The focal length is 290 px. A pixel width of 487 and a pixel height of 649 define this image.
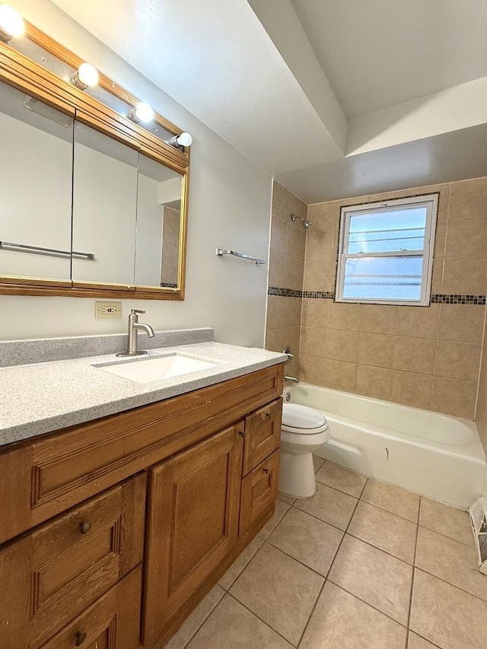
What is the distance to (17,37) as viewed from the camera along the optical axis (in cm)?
96

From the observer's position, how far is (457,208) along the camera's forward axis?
2291 mm

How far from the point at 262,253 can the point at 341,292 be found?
97 cm

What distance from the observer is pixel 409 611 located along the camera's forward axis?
1136 millimetres

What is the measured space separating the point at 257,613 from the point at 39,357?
1251mm

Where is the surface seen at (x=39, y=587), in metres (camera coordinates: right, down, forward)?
(-0.44, 0.56, 0.63)

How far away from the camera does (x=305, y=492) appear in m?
1.79

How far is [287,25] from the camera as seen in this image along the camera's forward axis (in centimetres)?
121

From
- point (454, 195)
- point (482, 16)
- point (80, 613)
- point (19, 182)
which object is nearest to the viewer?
point (80, 613)

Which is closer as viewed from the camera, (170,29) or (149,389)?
(149,389)

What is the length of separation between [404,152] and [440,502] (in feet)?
7.22

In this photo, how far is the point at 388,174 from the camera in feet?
7.25

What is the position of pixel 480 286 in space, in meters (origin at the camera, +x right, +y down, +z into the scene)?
(1.79, -0.29, 2.23)

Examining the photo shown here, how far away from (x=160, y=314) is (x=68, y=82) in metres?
0.98

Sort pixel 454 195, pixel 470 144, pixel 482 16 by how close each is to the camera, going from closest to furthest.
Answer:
pixel 482 16 → pixel 470 144 → pixel 454 195

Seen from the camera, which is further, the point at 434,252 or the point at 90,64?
the point at 434,252

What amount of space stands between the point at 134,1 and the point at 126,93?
0.31 m

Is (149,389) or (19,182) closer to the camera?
(149,389)

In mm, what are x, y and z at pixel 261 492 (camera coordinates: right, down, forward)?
(86, 809, 1416)

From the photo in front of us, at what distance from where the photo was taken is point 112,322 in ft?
4.39

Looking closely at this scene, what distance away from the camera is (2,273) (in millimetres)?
990

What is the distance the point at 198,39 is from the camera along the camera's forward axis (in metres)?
1.13

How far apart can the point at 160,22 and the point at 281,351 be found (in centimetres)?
221
